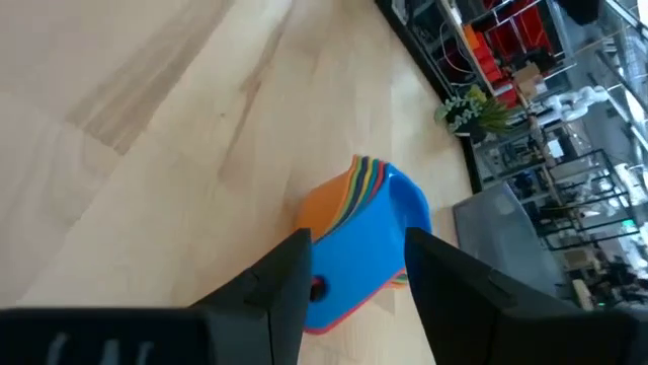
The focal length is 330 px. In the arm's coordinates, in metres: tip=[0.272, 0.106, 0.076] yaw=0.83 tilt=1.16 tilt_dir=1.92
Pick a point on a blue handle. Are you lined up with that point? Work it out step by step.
Blue handle: at (334, 303)
Going straight down, the gripper lands at: (214, 292)
Offset right in the picture ≈ 0.020 m
Offset up in the picture ≈ -0.012 m
Picture right, in the arm's axes = (cos(yaw), sin(yaw)) = (cos(0.83), sin(0.83)) = (0.675, 0.738)
Picture up, in the arm's axes = (-sin(yaw), cos(yaw)) = (-0.738, 0.675)
Move = offset right × picture right + offset up × picture up = 0.020 × (0.675, 0.738) + (-0.012) × (-0.738, 0.675) = (0.022, 0.007) m
Target = tip + move = (0.272, 0.106) + (0.022, 0.007) = (0.294, 0.113) m
Distance to move = √(0.022² + 0.007²) = 0.023 m
Lined up (within 0.02 m)? 0.023 ≥ 0.02, so no
